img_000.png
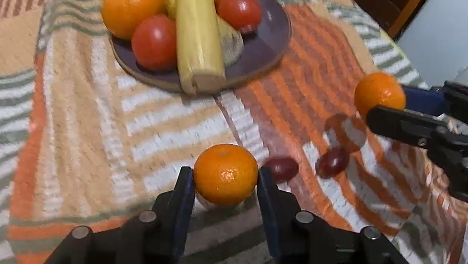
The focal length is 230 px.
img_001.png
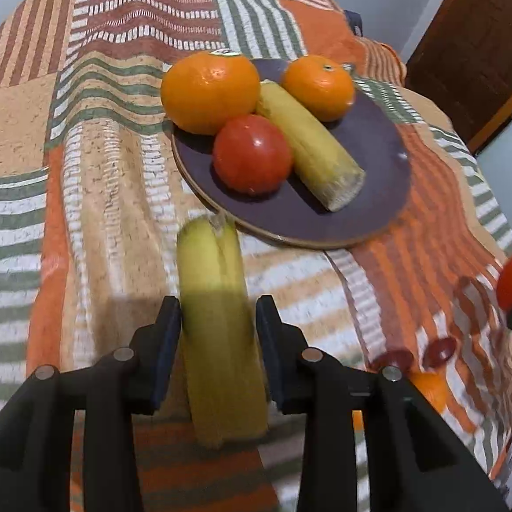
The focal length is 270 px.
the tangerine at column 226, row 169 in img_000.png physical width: 0.03 m
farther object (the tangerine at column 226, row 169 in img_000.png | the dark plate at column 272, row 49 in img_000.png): the dark plate
